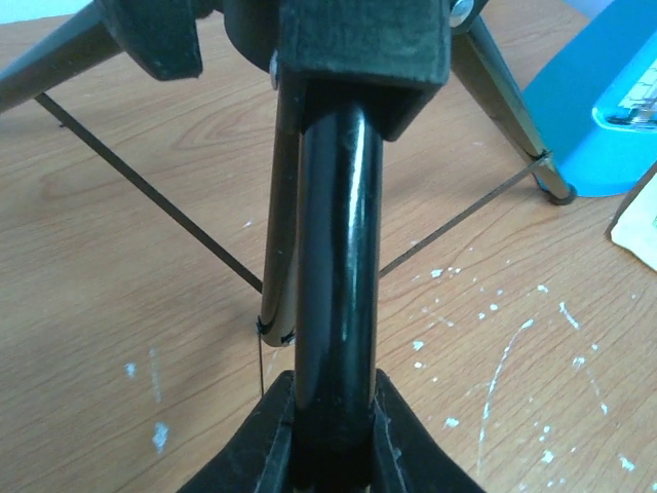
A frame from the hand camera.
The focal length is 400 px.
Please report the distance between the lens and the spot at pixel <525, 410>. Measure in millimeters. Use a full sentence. From where the picture was taken, the spot at pixel <525, 410> is about 234 mm away.
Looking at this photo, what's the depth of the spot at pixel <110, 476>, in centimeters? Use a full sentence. In camera coordinates, the spot at pixel <110, 476> has a depth of 18.4 cm.
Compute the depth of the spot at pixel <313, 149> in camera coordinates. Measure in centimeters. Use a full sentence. The spot at pixel <313, 149> is at a depth of 6.4 cm.
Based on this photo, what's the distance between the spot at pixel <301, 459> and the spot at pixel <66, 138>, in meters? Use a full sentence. As the crow flies, the spot at pixel <301, 459> to the spot at pixel <66, 138> is 0.315 m.
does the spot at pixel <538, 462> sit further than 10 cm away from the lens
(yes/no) yes
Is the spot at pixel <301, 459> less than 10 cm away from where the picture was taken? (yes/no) yes
